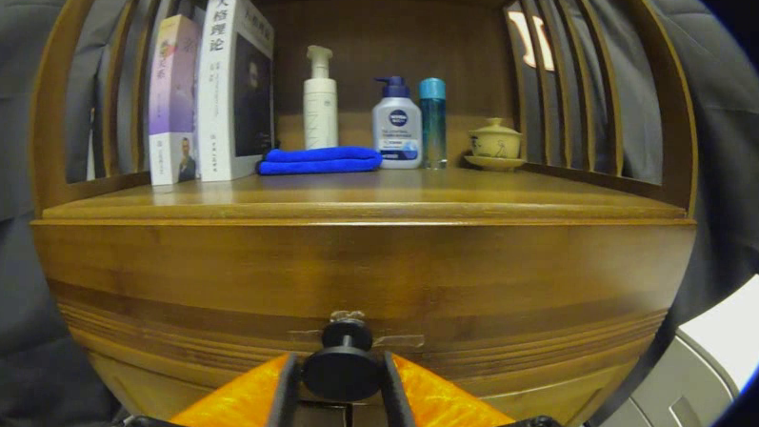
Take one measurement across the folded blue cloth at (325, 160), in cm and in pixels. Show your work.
Actual span ≈ 13.6 cm
Opposite edges: (259, 163), (381, 158)
Span in the image = sqrt((381 - 259)^2 + (163 - 158)^2) = 122 px
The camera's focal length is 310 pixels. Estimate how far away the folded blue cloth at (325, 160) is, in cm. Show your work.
Distance from the camera = focal length * actual span / span in the image = 310 * 13.6 / 122 = 34.6 cm
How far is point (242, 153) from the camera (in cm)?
32.0
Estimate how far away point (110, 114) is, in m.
0.243
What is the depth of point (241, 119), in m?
0.313
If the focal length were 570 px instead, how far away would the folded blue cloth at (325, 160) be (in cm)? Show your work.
Distance from the camera = focal length * actual span / span in the image = 570 * 13.6 / 122 = 63.5 cm
